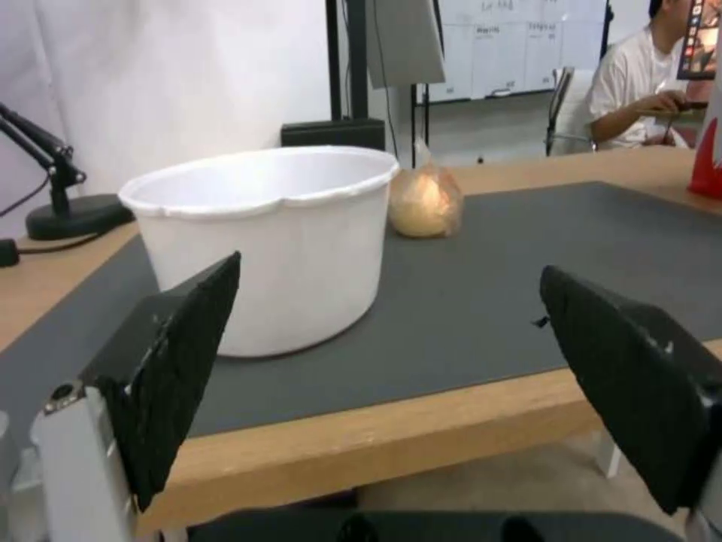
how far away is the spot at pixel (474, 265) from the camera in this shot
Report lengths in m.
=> The spot at pixel (474, 265) is at a depth of 0.399 m.
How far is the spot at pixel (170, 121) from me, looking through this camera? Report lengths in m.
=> The estimated depth of the spot at pixel (170, 121) from the camera is 0.752 m.
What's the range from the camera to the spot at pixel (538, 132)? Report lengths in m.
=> Seen from the camera, the spot at pixel (538, 132) lies at a depth of 3.249 m.
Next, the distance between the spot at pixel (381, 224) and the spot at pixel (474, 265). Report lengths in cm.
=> As the crow flies, the spot at pixel (381, 224) to the spot at pixel (474, 265) is 14.3 cm.
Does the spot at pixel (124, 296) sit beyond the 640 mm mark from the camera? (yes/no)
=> No.
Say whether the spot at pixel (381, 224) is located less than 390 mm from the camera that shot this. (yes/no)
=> Yes.
